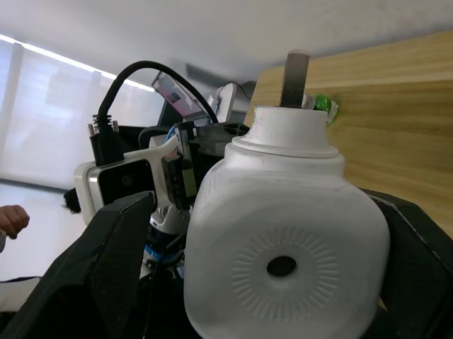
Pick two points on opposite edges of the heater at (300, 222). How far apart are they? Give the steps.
True span ≈ 5.4 cm
Edges: (190, 222), (386, 222)
Span in pixels = 386 − 190 = 196 px
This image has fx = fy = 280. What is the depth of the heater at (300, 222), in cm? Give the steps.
Distance = focal length × true span / span in pixels = 280 × 5.4 / 196 = 7.7 cm
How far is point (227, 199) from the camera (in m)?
0.073
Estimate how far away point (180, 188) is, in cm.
18.0
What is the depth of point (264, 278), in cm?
7.9
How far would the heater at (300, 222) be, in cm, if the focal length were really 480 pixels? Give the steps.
Distance = focal length × true span / span in pixels = 480 × 5.4 / 196 = 13.2 cm
